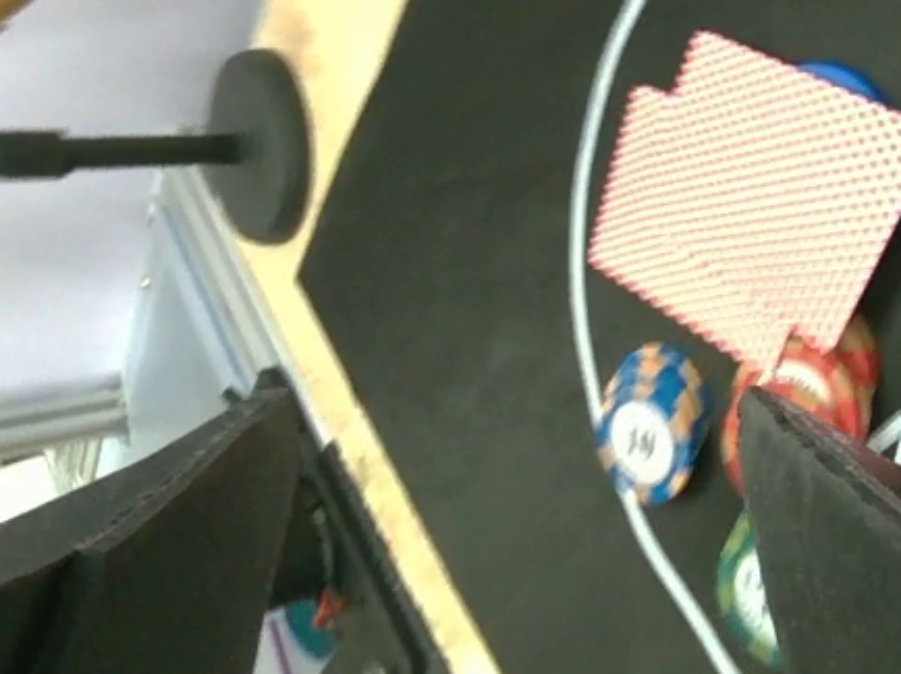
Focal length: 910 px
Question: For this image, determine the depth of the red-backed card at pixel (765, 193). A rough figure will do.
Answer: ~259 mm

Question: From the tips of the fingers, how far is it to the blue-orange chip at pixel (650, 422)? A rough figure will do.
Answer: ~155 mm

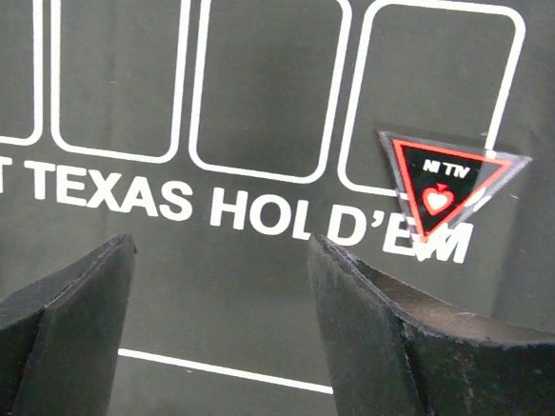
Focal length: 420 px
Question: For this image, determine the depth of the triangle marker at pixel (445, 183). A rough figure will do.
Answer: ~209 mm

